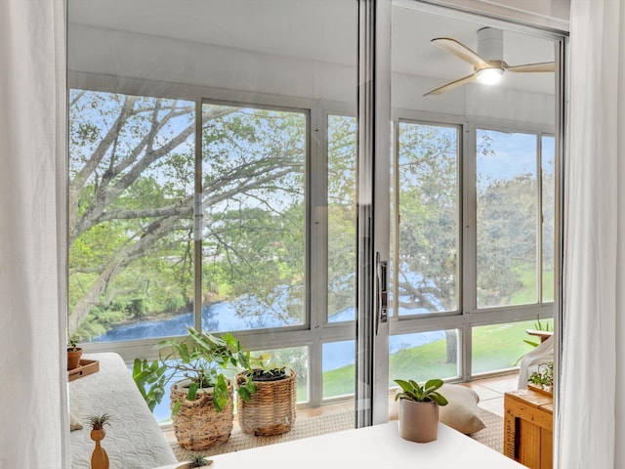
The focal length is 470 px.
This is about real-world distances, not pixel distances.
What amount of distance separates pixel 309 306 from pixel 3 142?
100cm

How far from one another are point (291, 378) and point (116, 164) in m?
0.89

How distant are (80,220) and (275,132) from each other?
656 mm

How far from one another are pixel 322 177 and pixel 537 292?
1.17 m

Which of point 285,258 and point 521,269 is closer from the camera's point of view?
point 285,258

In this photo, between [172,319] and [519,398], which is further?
[519,398]

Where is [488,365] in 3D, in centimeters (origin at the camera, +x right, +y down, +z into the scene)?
(79, 59, 208)

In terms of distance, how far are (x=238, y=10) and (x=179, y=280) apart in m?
0.89

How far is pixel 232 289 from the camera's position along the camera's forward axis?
1.50 m

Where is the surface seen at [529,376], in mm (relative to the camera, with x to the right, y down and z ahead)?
(1022, 668, 2191)

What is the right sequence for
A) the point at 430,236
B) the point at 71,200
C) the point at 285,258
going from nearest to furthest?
the point at 71,200 < the point at 285,258 < the point at 430,236

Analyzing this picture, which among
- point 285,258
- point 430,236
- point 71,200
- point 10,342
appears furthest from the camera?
point 430,236

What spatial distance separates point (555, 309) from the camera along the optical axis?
208cm

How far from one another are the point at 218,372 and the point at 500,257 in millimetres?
1277

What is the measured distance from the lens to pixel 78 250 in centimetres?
129

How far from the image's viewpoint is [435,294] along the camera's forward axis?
189cm

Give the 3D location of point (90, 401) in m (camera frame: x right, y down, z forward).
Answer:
(-0.63, 0.47, 1.32)

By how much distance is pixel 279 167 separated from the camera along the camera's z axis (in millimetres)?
1574

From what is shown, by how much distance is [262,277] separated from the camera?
5.08 feet

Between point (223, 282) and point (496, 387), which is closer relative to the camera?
point (223, 282)

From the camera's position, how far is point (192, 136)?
4.69 feet

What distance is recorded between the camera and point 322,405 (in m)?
1.66

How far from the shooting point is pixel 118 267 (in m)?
1.35
